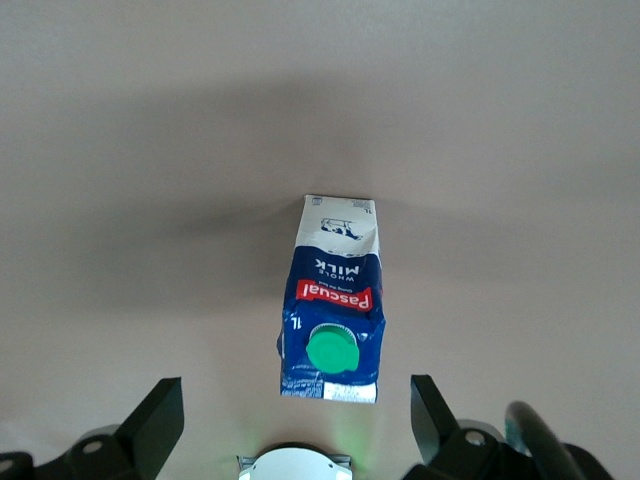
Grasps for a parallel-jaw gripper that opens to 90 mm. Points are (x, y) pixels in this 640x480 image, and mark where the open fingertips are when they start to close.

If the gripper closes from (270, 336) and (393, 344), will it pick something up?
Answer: Yes

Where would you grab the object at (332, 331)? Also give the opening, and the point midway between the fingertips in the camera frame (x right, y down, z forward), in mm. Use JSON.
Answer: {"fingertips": [[269, 333], [394, 340]], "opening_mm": 90, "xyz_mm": [7, 69, 279]}

